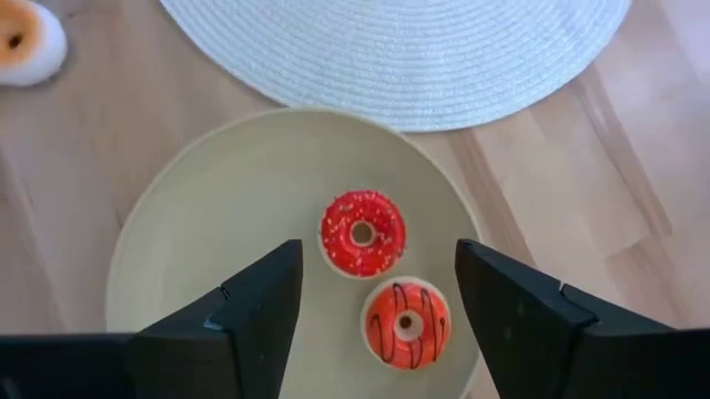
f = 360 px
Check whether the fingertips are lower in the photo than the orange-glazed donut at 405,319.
No.
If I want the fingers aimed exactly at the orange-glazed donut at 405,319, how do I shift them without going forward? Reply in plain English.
You'd go 0.6 in to the right and 2.7 in down.
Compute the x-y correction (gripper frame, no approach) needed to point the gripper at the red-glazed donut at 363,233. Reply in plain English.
In the tool frame, pointing the fingers straight at the red-glazed donut at 363,233 calls for a shift of 0.2 in to the left and 1.2 in down.
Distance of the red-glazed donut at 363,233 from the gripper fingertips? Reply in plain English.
The fingertips are 3.4 in from the red-glazed donut at 363,233.
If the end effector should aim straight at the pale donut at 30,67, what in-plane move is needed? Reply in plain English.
7.4 in to the left and 2.1 in up to line up with the pale donut at 30,67.
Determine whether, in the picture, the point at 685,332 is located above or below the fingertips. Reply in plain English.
The point at 685,332 appears below the fingertips in the picture.
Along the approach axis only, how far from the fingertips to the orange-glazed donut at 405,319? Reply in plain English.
About 2.2 in.
